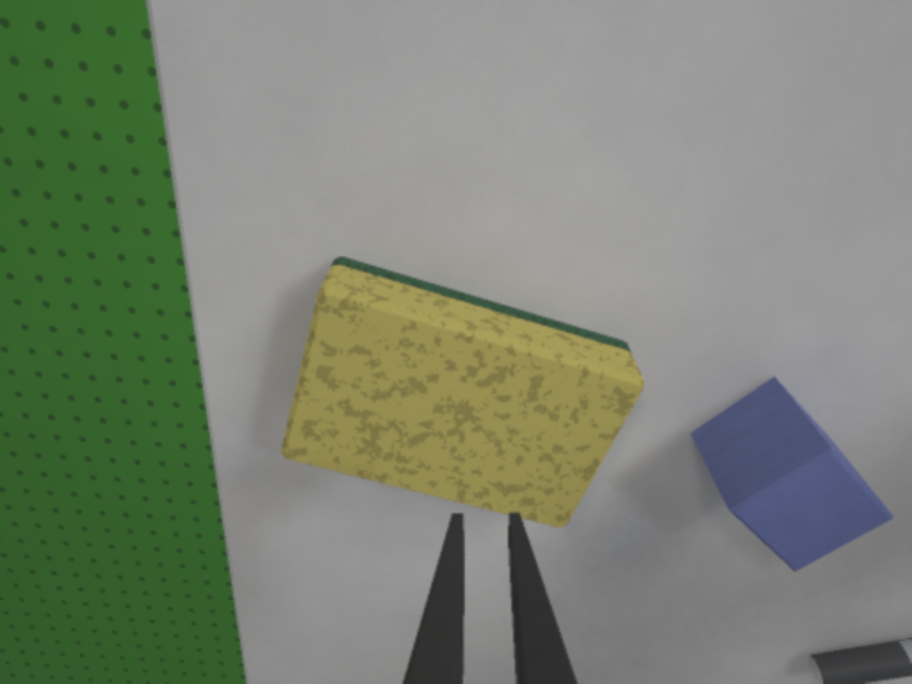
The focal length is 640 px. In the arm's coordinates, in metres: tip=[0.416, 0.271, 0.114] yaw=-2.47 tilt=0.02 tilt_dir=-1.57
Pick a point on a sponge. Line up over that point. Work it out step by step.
Sponge: at (456, 394)
Spot straight below the gripper: (481, 400)
Offset right in the image ~ -0.008 m
Offset up in the image ~ 0.003 m
Image right, in the arm's axes = (cos(yaw), sin(yaw)) = (cos(-2.47), sin(-2.47)) = (-0.783, -0.622)
Image up, in the arm's axes = (-sin(yaw), cos(yaw)) = (0.622, -0.783)
Move = offset right * image right + offset up * image up = -0.008 * (-0.783, -0.622) + 0.003 * (0.622, -0.783) = (0.008, 0.003) m
New position = tip + move = (0.416, 0.271) + (0.008, 0.003) = (0.424, 0.274) m
Length of the move = sqrt(0.008**2 + 0.003**2) = 0.009 m
Lined up before moving (within 0.02 m)? 0.009 < 0.02, so yes
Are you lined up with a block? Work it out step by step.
Block: at (786, 476)
Spot straight below the gripper: (481, 400)
Offset right in the image ~ 0.089 m
Offset up in the image ~ -0.020 m
Image right, in the arm's axes = (cos(yaw), sin(yaw)) = (cos(-2.47), sin(-2.47)) = (-0.783, -0.622)
Image up, in the arm's axes = (-sin(yaw), cos(yaw)) = (0.622, -0.783)
Move = offset right * image right + offset up * image up = 0.089 * (-0.783, -0.622) + (-0.020) * (0.622, -0.783) = (-0.082, -0.040) m
New position = tip + move = (0.416, 0.271) + (-0.082, -0.040) = (0.334, 0.231) m
Length of the move = sqrt((-0.082)**2 + (-0.040)**2) = 0.091 m
Lined up (within 0.02 m)? 0.091 >= 0.02, so no
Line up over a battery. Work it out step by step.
Battery: at (864, 663)
Spot straight below the gripper: (481, 400)
Offset right in the image ~ 0.163 m
Offset up in the image ~ -0.152 m
Image right, in the arm's axes = (cos(yaw), sin(yaw)) = (cos(-2.47), sin(-2.47)) = (-0.783, -0.622)
Image up, in the arm's axes = (-sin(yaw), cos(yaw)) = (0.622, -0.783)
Move = offset right * image right + offset up * image up = 0.163 * (-0.783, -0.622) + (-0.152) * (0.622, -0.783) = (-0.222, 0.018) m
New position = tip + move = (0.416, 0.271) + (-0.222, 0.018) = (0.194, 0.289) m
Length of the move = sqrt((-0.222)**2 + 0.018**2) = 0.223 m
Lined up before moving (within 0.02 m)? 0.223 >= 0.02, so no
